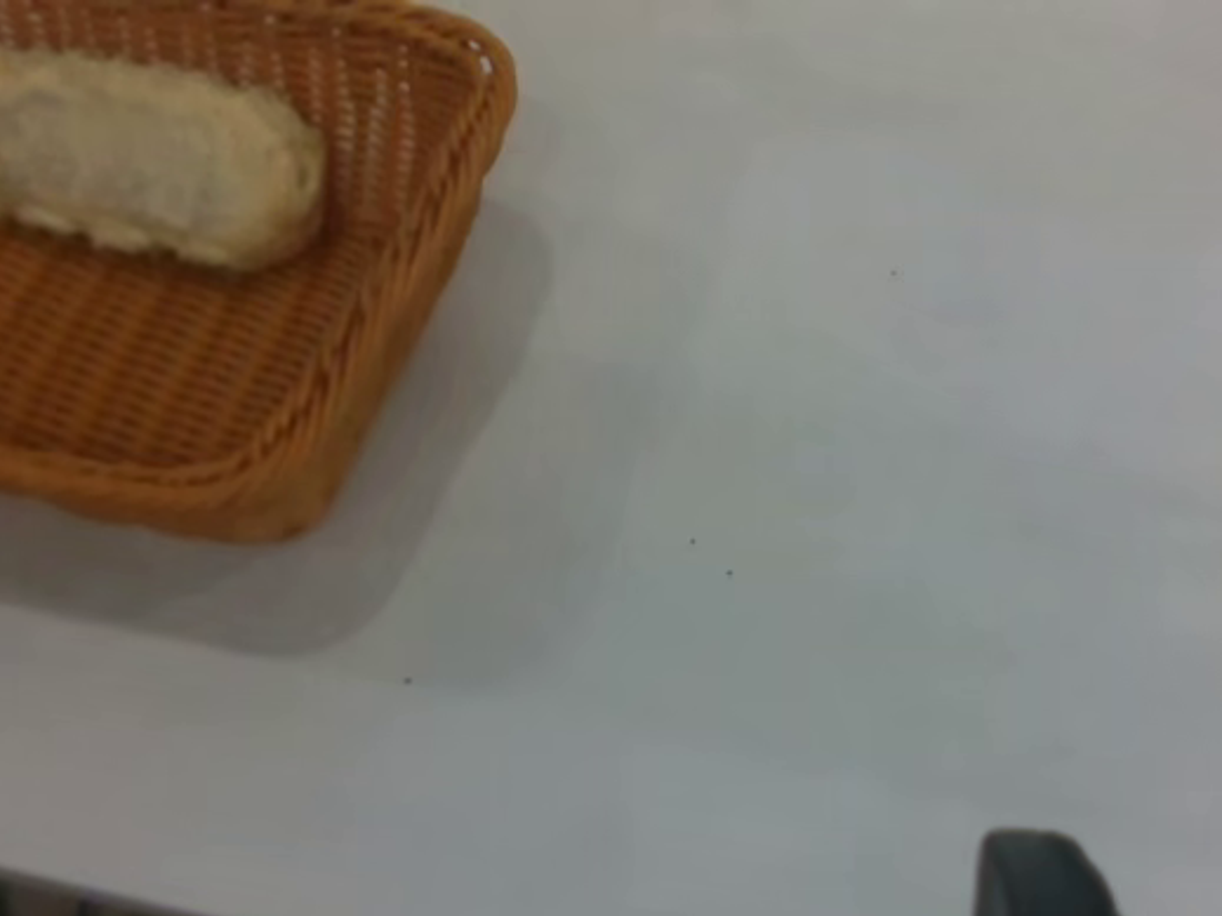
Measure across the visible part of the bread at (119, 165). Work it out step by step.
True size ≈ 6.3 cm
Endpoints: (107, 246), (135, 64)
Size in pixels = √((135 - 107)² + (246 - 64)²) = 184 px
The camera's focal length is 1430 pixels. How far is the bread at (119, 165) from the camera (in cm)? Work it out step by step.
Distance from the camera = focal length × true size / size in pixels = 1430 × 6.3 / 184 = 49.0 cm
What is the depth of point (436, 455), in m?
0.493
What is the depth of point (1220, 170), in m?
0.547
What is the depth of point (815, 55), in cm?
57.9
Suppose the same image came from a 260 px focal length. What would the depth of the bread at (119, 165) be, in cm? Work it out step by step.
Distance from the camera = focal length × true size / size in pixels = 260 × 6.3 / 184 = 8.9 cm
